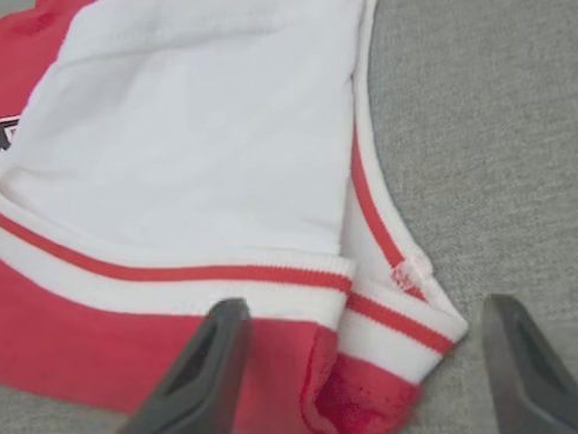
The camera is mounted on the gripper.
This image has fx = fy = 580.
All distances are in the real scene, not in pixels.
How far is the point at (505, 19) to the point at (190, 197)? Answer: around 9.5 centimeters
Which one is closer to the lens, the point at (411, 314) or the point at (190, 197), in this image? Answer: the point at (411, 314)
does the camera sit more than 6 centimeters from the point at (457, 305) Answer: yep
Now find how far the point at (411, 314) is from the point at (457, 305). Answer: around 1.0 centimeters
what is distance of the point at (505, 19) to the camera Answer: around 15.0 centimeters
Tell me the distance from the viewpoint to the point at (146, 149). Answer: around 17.5 centimeters
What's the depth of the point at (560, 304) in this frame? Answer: around 10.5 centimeters
